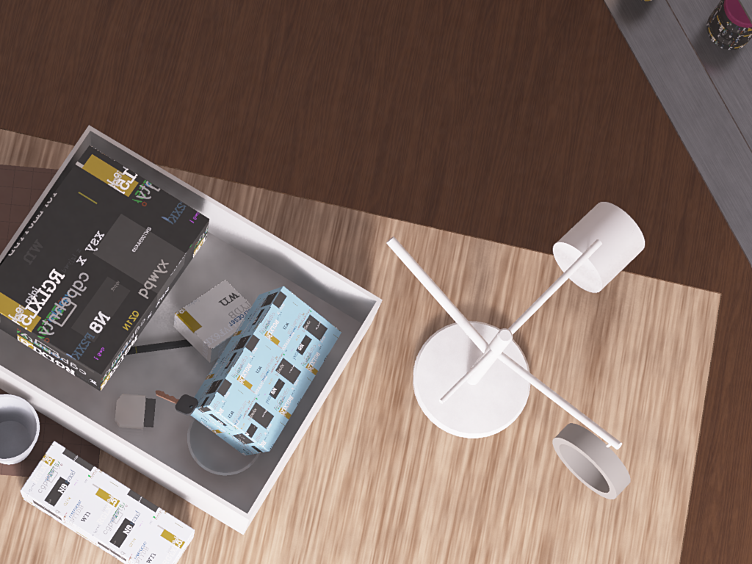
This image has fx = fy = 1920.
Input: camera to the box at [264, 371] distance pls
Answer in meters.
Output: About 2.2 m
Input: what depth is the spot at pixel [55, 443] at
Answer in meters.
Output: About 2.2 m
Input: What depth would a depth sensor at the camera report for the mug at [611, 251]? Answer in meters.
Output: About 2.2 m
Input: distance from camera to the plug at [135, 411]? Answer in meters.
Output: About 2.3 m
